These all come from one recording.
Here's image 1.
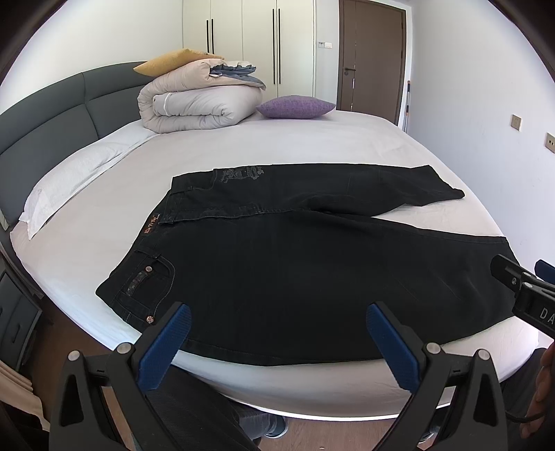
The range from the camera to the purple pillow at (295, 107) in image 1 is 112.0 centimeters.
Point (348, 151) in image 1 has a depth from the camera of 68.0 centimeters.
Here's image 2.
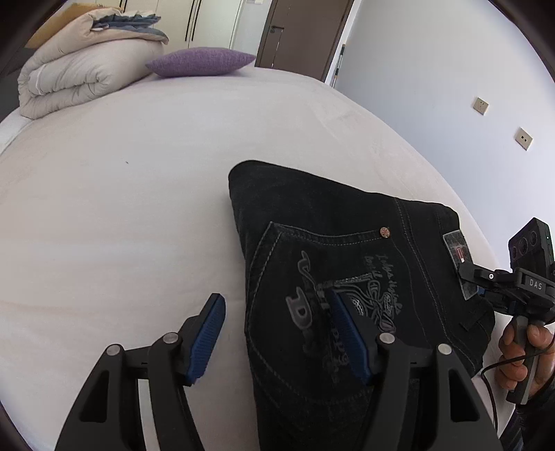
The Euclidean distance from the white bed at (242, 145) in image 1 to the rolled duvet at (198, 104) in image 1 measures 59.7 centimeters.
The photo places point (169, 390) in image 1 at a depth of 17.9 centimeters.
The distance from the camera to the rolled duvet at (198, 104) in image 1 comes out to 99.7 centimeters.
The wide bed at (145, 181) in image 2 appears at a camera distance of 20.3 centimeters.
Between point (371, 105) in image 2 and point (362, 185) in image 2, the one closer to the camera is point (362, 185) in image 2.
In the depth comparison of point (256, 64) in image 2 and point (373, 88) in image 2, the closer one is point (373, 88) in image 2.
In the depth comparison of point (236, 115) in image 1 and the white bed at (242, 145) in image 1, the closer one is the white bed at (242, 145) in image 1.
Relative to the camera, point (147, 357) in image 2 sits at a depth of 6.1 centimeters.
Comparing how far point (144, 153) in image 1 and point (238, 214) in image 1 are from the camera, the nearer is point (238, 214) in image 1.
